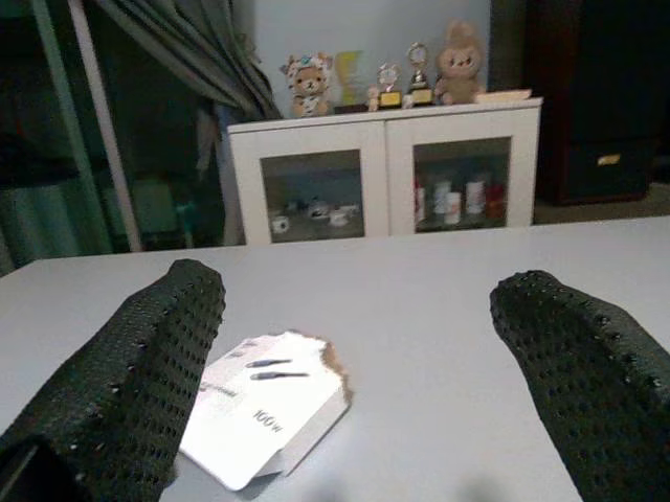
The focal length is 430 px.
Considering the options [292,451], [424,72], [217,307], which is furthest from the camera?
[424,72]

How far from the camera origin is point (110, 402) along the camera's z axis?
5.8 centimetres

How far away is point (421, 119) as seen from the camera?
966mm

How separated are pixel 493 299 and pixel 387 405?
21.6cm

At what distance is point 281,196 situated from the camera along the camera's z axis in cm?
104.4

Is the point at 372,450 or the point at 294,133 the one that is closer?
the point at 372,450

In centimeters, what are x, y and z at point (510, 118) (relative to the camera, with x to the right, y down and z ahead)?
(41.4, -29.4, 96.4)

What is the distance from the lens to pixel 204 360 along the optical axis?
0.091 metres

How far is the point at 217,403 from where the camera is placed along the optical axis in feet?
0.899

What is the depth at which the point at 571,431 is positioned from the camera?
7.7 cm

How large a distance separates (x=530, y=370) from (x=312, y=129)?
3.066 feet

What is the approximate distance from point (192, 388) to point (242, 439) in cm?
18.7

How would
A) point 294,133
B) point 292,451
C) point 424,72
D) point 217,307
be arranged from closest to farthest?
point 217,307
point 292,451
point 294,133
point 424,72

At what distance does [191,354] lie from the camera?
0.273ft

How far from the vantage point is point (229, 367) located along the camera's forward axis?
0.310 meters

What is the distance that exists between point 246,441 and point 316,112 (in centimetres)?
107.5

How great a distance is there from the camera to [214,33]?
1.172 m

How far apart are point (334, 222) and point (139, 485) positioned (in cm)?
100.9

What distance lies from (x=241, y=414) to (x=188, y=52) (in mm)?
1190

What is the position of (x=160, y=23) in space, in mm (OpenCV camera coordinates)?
(-471, -617, 1160)

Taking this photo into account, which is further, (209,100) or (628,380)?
(209,100)

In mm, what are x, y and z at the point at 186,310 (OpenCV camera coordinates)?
(-28, 13, 82)
